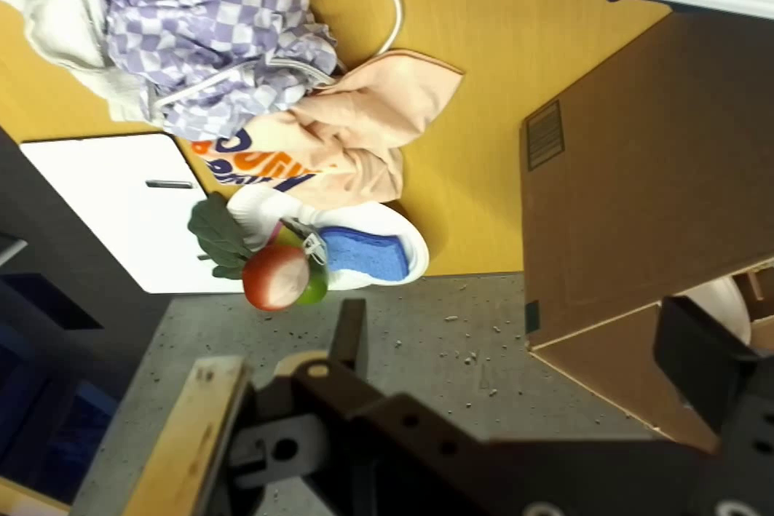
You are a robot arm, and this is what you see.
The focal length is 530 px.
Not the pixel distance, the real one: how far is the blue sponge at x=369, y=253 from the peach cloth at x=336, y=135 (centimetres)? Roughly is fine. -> Looks like 18 cm.
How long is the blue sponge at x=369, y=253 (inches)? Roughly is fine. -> Approximately 4 in.
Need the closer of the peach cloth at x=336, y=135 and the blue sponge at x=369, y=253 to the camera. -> The peach cloth is closer.
